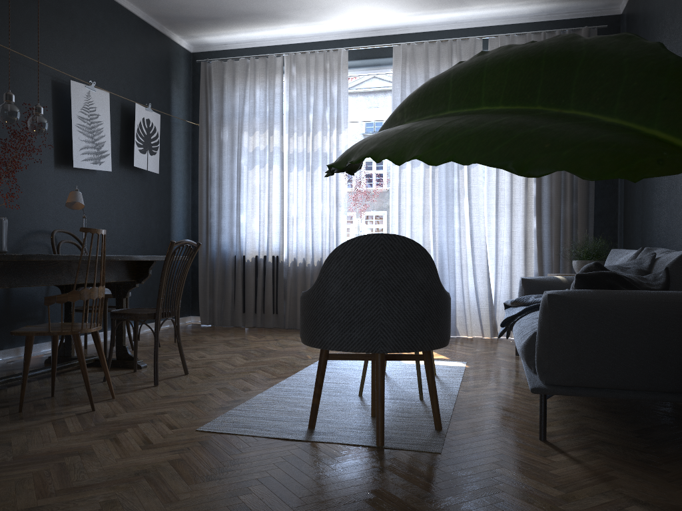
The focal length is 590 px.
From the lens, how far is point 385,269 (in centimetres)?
221

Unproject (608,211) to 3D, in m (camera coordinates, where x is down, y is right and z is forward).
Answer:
(-0.49, 2.43, 5.37)

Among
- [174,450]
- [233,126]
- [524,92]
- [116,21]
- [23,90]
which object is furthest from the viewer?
[233,126]

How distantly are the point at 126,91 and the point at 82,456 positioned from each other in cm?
404

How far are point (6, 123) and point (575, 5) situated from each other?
4.70 meters

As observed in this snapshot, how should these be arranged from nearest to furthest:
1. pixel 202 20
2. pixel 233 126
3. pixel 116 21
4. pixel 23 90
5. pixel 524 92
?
pixel 524 92, pixel 23 90, pixel 116 21, pixel 202 20, pixel 233 126

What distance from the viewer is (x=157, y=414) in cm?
269

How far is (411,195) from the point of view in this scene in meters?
5.64

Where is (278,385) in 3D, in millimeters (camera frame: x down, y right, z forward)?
(673, -347, 3289)

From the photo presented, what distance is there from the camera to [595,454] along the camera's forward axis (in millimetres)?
2171

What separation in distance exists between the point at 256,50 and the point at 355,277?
4.71m

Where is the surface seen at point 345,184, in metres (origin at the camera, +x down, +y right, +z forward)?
(-0.79, 0.05, 5.83)

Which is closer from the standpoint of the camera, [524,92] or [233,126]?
[524,92]

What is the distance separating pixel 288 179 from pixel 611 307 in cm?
414

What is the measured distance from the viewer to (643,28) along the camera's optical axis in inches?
177

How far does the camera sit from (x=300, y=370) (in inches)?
147

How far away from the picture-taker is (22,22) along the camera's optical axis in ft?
13.6

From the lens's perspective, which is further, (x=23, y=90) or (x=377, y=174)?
(x=377, y=174)

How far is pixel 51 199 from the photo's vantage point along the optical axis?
4.43m

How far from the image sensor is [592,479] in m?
1.92

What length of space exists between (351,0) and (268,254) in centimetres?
250

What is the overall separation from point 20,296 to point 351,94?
12.2ft

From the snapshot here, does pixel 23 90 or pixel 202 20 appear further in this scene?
pixel 202 20
